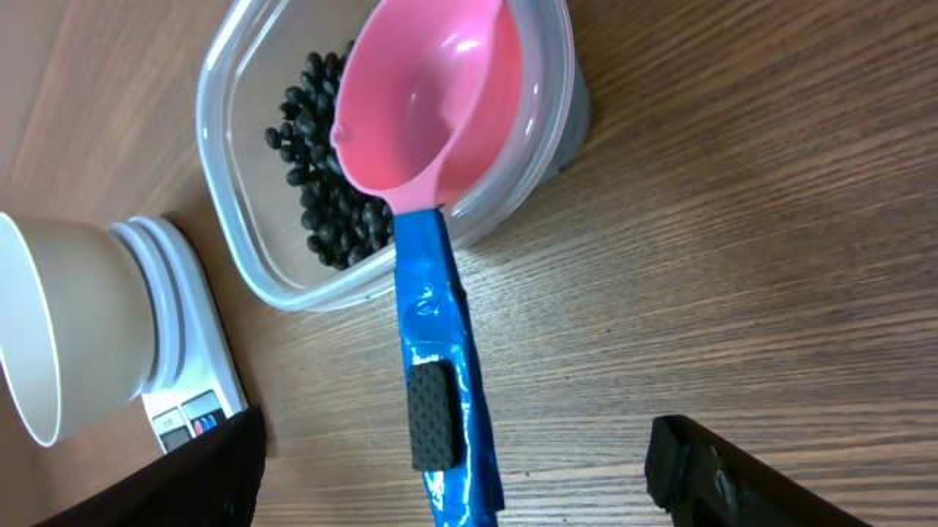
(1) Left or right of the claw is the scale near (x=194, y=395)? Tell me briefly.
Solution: The scale near (x=194, y=395) is positioned to the gripper's left.
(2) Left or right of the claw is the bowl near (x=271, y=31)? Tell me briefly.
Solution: The bowl near (x=271, y=31) is positioned to the gripper's left.
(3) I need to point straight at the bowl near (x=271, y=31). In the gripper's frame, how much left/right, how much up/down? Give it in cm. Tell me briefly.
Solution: Move the gripper 8 centimetres left and 8 centimetres up.
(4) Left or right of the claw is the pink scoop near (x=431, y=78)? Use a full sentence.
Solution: The pink scoop near (x=431, y=78) is positioned to the gripper's left.
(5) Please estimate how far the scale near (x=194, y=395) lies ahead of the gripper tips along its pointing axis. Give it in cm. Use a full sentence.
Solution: The axial distance from the jaws to the scale near (x=194, y=395) is 22 centimetres.
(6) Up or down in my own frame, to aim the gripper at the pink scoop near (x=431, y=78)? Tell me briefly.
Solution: It's up.
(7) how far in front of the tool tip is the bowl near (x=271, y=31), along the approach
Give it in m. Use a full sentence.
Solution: The bowl near (x=271, y=31) lies ahead of the gripper tips, along the gripper axis, by 0.13 metres.
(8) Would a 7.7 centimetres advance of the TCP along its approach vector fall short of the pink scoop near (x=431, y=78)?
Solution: yep
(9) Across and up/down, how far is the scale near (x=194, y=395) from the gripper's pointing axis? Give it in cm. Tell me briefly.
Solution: Move the gripper 21 centimetres left and 17 centimetres down.
